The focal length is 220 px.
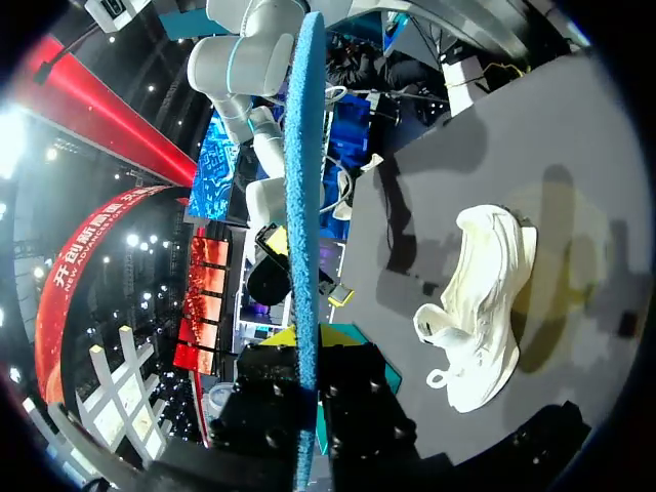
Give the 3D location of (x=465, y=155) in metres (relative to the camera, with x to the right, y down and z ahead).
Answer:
(0.286, -0.177, 0.331)

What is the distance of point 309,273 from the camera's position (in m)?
0.061

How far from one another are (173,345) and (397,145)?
846.4 centimetres

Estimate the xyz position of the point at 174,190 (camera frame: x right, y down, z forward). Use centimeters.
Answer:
(-420.7, -158.9, 509.6)

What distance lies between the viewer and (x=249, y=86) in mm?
290

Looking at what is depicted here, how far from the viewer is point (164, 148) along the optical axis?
143.98 inches

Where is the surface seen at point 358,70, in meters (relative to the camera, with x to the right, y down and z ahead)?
(0.263, -1.224, 1.137)

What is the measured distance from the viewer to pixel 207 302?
6127 millimetres

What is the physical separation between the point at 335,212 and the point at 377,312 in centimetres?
136.0

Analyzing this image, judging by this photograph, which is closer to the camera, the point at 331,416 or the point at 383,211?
the point at 331,416

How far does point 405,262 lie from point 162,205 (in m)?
6.400

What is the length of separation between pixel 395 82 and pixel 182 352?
27.602ft

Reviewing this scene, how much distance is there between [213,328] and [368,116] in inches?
279.19

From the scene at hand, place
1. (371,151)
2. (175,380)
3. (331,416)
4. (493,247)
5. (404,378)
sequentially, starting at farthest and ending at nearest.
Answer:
(175,380) → (371,151) → (404,378) → (493,247) → (331,416)

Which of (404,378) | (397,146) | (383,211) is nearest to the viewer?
(404,378)

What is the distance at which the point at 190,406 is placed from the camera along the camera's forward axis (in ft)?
17.060

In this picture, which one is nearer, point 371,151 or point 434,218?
point 434,218

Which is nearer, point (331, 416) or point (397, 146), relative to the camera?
point (331, 416)

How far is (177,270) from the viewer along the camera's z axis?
5914 millimetres

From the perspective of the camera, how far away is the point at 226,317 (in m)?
6.284

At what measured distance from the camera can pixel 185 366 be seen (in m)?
5.585

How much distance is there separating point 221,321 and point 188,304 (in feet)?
4.178

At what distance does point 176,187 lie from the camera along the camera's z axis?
5.091 m
